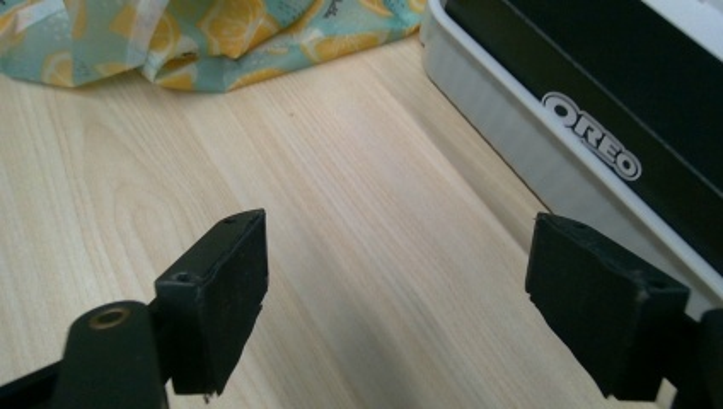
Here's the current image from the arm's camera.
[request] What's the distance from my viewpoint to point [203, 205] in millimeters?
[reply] ~154 millimetres
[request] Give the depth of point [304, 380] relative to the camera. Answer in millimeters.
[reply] ~127 millimetres
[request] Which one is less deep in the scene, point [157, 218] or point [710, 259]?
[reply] point [710, 259]
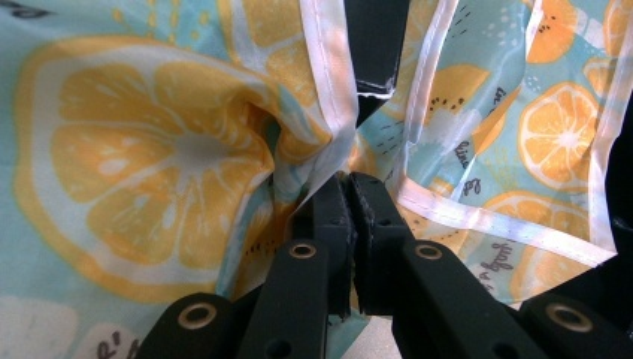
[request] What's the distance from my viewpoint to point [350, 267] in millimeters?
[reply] ~78 millimetres
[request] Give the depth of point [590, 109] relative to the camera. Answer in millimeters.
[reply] ~144 millimetres
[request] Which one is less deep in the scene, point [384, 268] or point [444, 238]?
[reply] point [384, 268]
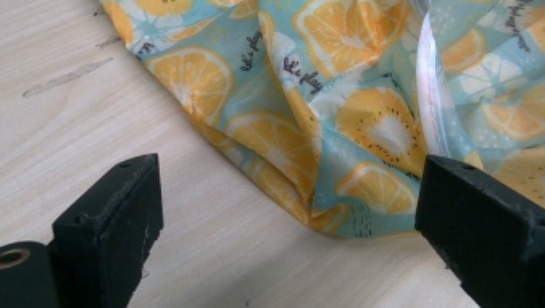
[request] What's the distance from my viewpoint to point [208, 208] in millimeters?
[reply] ~156 millimetres
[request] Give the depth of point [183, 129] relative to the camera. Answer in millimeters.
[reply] ~172 millimetres
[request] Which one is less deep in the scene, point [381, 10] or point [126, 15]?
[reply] point [381, 10]
